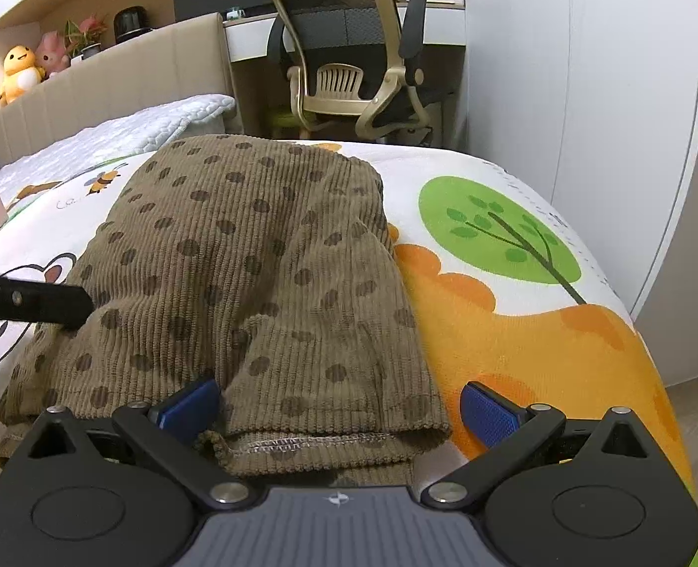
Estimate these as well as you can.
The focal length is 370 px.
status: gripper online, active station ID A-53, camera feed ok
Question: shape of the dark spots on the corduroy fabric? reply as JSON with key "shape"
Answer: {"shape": "round"}

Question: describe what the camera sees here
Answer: A brown corduroy cloth with dark spots lies on a bed with a colorful printed sheet, in front of the gripper's blue-padded fingers, with a desk chair in the background.

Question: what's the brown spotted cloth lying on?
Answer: a bed with a printed sheet

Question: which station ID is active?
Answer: The active station ID is A-53.

Question: Quick one: depth of the spot at x=135, y=503?
Answer: ~4.4 cm.

Question: Nearer to camera: the spot at x=203, y=128, or the quilted white blanket near x=136, y=130?
Answer: The quilted white blanket near x=136, y=130.

